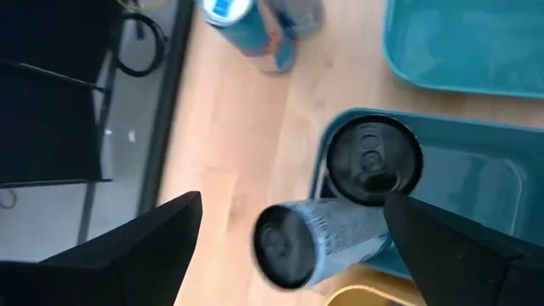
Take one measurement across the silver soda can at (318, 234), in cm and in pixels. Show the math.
Actual size ≈ 4.8 cm
Endpoints: (308, 200), (331, 275)
Apparent size = sqrt((331 - 308)^2 + (275 - 200)^2) = 78 px
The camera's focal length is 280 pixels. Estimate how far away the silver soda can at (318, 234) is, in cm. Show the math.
Depth = focal length * actual size / apparent size = 280 * 4.8 / 78 = 17.2 cm
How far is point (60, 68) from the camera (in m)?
1.29
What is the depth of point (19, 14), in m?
1.06
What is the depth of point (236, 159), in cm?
35.6
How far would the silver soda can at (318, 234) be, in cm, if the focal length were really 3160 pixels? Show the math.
Depth = focal length * actual size / apparent size = 3160 * 4.8 / 78 = 194.5 cm
